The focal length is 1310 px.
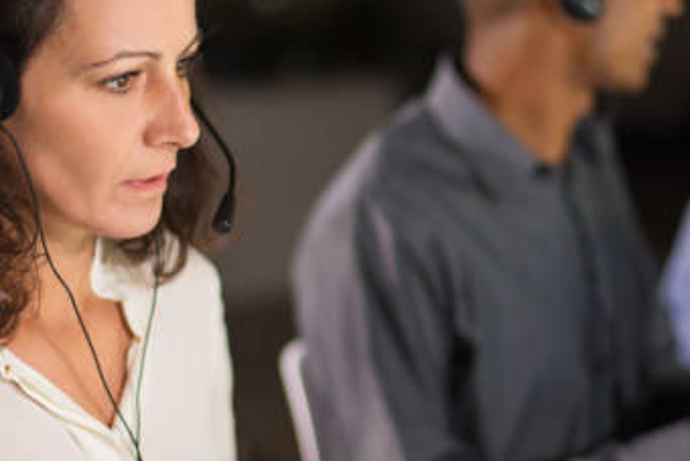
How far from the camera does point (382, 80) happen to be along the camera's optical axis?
627 cm

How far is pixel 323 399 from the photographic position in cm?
171

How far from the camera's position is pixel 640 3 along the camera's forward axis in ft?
6.31

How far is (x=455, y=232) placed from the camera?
1.78 meters

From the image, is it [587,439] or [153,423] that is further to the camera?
[587,439]

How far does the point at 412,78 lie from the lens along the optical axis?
6.35 meters

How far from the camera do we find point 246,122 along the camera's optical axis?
5696 millimetres

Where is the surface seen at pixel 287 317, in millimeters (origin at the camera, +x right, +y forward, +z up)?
(-242, 5516, -366)

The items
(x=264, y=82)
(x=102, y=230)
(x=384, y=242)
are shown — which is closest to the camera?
(x=102, y=230)

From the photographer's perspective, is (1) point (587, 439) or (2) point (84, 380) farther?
(1) point (587, 439)

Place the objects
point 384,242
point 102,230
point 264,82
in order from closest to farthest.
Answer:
point 102,230, point 384,242, point 264,82

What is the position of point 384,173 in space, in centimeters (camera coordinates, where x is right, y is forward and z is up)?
(5, 180, 8)

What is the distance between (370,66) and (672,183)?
1646mm

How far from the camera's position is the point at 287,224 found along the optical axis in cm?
592

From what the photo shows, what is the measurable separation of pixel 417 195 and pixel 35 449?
0.78 meters

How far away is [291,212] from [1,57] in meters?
4.88

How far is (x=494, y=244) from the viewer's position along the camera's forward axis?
181 centimetres

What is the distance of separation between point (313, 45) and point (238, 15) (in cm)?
38

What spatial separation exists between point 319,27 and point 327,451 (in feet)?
15.5

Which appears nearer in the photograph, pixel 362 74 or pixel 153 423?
pixel 153 423

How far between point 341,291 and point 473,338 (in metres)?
0.19

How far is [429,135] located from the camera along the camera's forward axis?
186 centimetres

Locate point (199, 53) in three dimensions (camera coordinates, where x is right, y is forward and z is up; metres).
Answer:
(-0.13, 1.21, 0.16)
